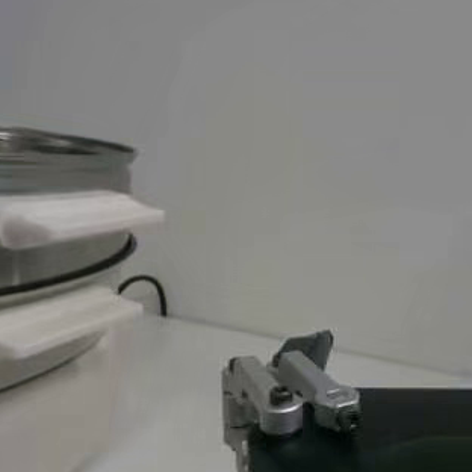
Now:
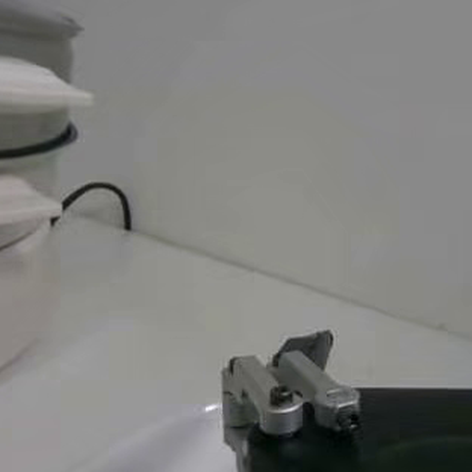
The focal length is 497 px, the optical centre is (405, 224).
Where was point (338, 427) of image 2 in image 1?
on the gripper
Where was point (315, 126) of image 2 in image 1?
[330, 202]
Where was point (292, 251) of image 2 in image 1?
[320, 319]
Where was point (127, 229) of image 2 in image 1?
[164, 315]
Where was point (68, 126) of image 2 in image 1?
[129, 236]
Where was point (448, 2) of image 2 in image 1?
[437, 83]
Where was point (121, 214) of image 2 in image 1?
[158, 302]
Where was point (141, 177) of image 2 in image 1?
[174, 266]
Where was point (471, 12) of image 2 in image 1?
[458, 90]
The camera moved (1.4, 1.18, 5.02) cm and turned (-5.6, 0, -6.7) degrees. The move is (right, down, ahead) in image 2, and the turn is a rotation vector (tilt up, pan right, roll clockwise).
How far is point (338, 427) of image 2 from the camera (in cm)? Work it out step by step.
In image 1: it moves with the camera, so can't triangulate
Depth by eye ≈ 14.0 cm
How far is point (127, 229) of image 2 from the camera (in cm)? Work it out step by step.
In image 1: (164, 315)
Lens distortion: small
With the camera's turn undone = (164, 315) rotated by (5.6, 0, 6.7) degrees = (160, 237)
Parallax in x = 160 − 127 = 33 px
Pixels from centre = 160 − 405 = -245 px
Depth = (focal length × move right − pixels from centre × move ahead) / parallax = (497 × 1.4 − (-245) × 5.02) / 33 = (695.8 − (-1229.9)) / 33 = 1925.7 / 33 = 58.4 cm
